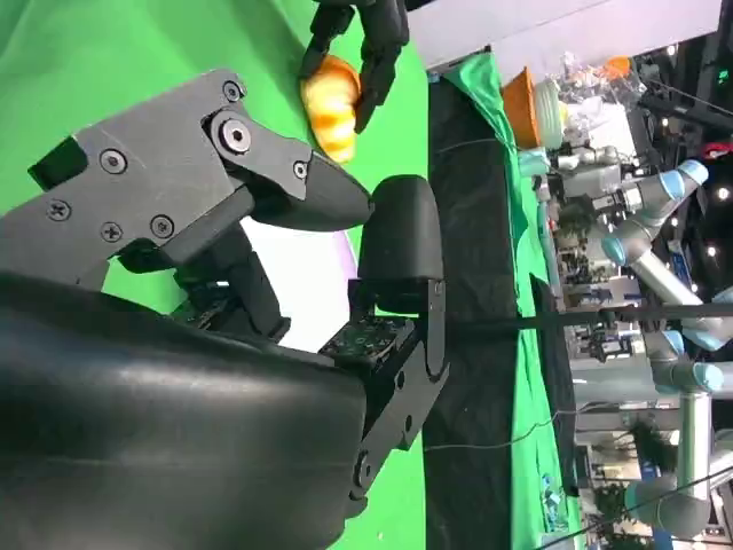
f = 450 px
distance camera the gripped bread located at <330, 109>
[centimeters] The gripped bread located at <330, 109> lies at roughly 41.3 cm from the camera.
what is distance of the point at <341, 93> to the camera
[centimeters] Looking through the camera, the point at <341, 93> is about 41.5 cm away.
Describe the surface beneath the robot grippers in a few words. A table with a bright, plain green covering
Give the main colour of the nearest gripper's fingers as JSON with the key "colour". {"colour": "black"}
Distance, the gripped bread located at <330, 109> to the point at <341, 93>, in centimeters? A string stretched from the gripped bread located at <330, 109> to the point at <341, 93> would measure 1.9 cm.
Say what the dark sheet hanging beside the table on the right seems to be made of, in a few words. Black fabric
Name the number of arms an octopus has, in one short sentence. An octopus has eight arms.
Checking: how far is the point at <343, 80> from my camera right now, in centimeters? Looking through the camera, the point at <343, 80> is about 41.5 cm away.
